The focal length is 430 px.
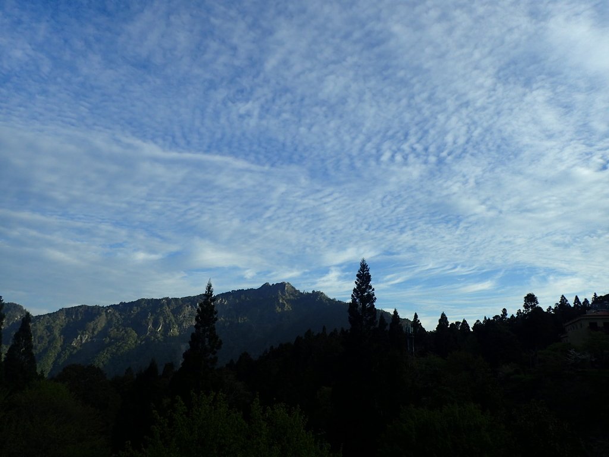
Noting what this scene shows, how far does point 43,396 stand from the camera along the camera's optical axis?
170 feet

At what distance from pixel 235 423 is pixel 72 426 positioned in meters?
30.9

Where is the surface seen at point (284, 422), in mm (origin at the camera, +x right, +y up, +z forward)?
(-1270, -12343, 27406)

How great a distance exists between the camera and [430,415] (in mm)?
32906

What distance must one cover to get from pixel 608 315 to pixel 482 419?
61.5 metres

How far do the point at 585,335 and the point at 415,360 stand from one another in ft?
98.3

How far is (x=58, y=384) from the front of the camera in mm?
62656

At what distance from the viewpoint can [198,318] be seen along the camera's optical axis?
58.2 m

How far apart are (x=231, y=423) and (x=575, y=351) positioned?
62062 mm

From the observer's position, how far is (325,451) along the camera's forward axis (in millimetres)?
26250

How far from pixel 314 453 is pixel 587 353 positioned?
55962mm

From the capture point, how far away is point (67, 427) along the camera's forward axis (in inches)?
1768

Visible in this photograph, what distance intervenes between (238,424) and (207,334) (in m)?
31.8

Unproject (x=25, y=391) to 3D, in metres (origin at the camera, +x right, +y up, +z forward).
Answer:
(-37.19, -21.67, 57.25)

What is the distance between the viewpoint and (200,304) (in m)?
58.8

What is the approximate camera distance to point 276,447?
79.4 ft

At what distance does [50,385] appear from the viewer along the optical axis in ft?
200

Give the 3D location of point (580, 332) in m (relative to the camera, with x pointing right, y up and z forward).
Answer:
(50.30, -18.94, 78.44)
